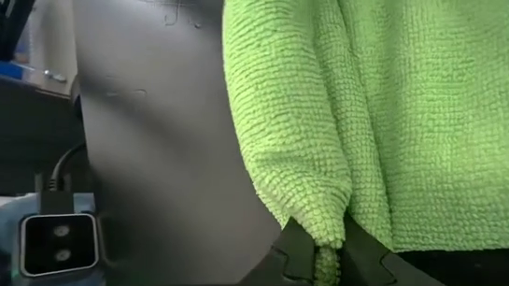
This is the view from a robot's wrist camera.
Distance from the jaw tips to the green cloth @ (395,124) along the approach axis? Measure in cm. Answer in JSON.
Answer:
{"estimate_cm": 1.0}
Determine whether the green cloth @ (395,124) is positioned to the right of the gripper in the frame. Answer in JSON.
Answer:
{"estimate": true}
